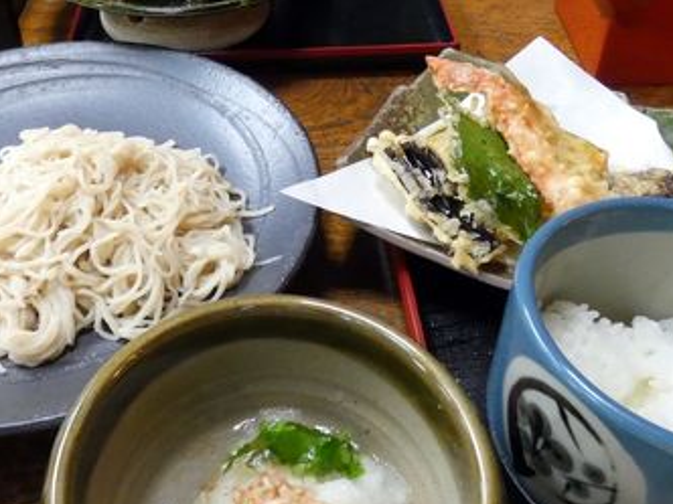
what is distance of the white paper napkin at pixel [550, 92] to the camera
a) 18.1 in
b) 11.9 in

a

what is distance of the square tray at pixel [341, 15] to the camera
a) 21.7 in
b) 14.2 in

a

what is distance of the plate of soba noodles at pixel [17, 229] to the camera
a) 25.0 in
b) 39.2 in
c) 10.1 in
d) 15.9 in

d

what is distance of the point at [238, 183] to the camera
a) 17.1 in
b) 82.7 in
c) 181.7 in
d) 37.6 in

a

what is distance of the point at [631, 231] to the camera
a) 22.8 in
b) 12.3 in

b

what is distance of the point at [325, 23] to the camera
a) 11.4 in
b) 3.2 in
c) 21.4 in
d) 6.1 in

c

